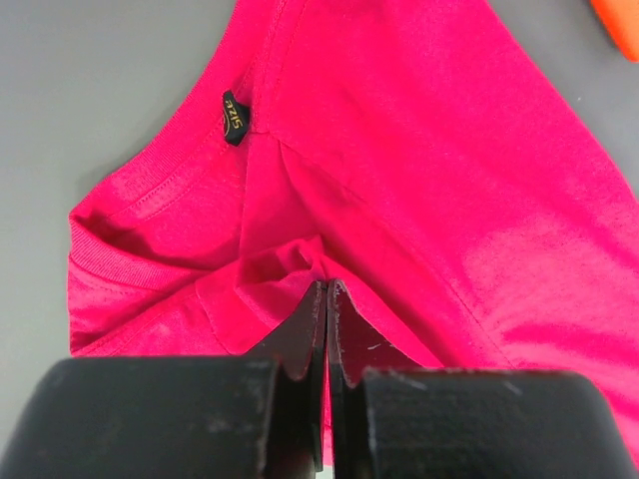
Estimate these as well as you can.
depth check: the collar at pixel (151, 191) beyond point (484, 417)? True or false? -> true
